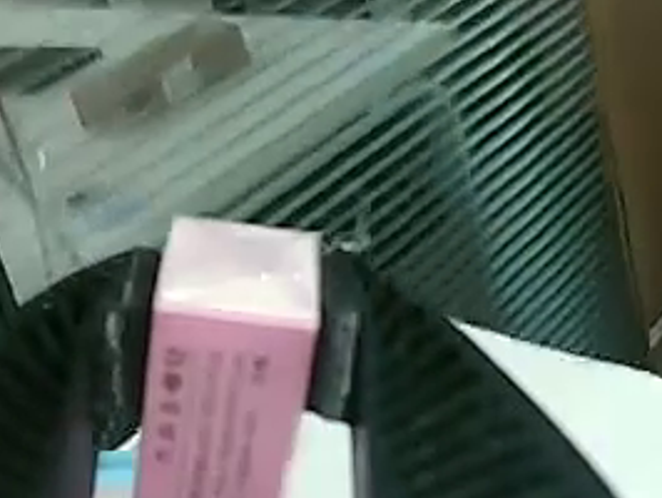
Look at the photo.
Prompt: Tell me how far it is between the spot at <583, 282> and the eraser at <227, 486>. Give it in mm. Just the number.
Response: 1238

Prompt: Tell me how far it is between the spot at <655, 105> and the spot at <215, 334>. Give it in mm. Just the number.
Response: 1292

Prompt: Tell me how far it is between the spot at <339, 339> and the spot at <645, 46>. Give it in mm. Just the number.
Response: 1254

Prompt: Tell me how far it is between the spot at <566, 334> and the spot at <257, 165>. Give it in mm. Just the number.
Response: 520

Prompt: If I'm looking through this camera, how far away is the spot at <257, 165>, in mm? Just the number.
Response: 978

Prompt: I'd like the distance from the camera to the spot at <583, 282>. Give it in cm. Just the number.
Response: 133.6

